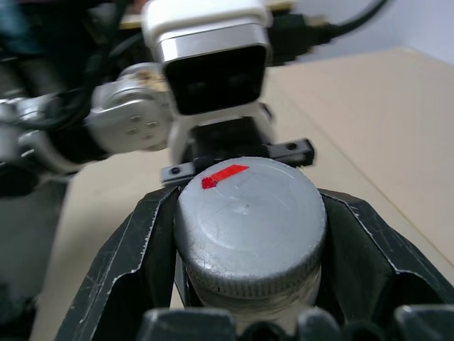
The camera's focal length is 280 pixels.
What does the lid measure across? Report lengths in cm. 4.3 centimetres.
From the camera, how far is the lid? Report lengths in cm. 8.1 centimetres.
